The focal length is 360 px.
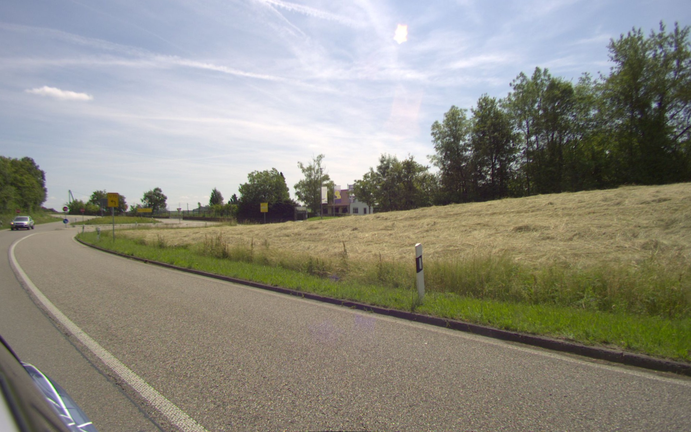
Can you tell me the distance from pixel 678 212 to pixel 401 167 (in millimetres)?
27988

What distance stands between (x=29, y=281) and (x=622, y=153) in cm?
3432

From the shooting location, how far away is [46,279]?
9.78 m

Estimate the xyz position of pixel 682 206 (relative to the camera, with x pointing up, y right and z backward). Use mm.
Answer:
(237, 9904, -10379)

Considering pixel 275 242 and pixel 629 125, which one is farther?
pixel 629 125

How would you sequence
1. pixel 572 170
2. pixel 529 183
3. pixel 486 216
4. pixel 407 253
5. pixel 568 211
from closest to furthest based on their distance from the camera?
1. pixel 407 253
2. pixel 568 211
3. pixel 486 216
4. pixel 572 170
5. pixel 529 183

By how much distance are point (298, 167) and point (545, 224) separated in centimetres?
7076

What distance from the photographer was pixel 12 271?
11.3 m

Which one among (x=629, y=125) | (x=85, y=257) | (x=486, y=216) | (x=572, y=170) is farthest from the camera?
(x=572, y=170)

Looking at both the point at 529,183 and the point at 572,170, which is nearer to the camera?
the point at 572,170

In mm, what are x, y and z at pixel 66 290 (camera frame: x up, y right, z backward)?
(-1665, -6168, -8095)

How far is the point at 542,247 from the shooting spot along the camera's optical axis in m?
9.49

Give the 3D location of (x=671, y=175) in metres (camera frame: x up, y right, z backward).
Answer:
(2.34, 20.31, -21.98)

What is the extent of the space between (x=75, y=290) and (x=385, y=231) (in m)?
10.6

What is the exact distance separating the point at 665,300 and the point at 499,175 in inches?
1039

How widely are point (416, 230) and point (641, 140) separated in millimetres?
19885

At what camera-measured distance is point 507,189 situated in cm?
2974

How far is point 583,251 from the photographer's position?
8722 millimetres

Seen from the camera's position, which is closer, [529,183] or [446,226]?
[446,226]

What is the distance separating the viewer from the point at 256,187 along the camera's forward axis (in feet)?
251

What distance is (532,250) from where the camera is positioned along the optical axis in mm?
9473

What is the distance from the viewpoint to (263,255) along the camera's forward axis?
40.0ft

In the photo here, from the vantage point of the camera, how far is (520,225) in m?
11.8
